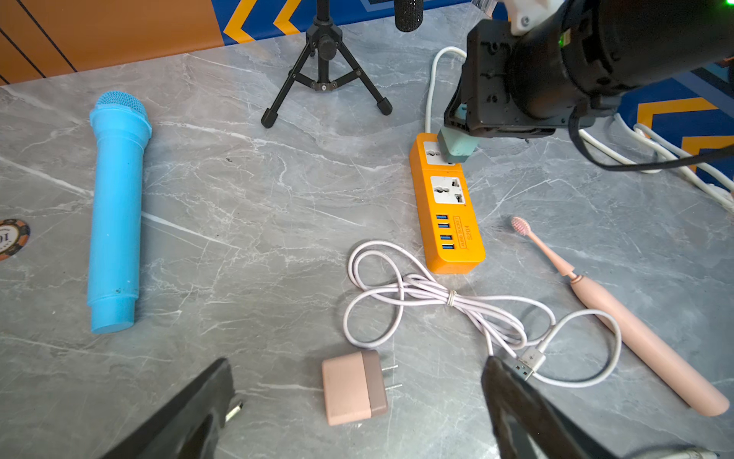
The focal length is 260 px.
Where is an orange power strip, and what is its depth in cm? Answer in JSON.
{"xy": [449, 228], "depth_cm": 26.0}
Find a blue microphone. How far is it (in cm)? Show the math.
Pixel: (118, 117)
Opposite edges: (117, 330), (121, 91)
Span in pixels = sqrt((121 - 117)**2 + (330 - 91)**2) = 239 px
Actual span ~ 22.9 cm
Distance = focal length * actual span / span in pixels = 260 * 22.9 / 239 = 24.9 cm
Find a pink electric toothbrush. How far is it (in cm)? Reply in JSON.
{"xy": [661, 360], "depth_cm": 23.7}
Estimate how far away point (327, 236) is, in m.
0.273
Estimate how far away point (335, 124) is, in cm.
35.0
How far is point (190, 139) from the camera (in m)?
0.311
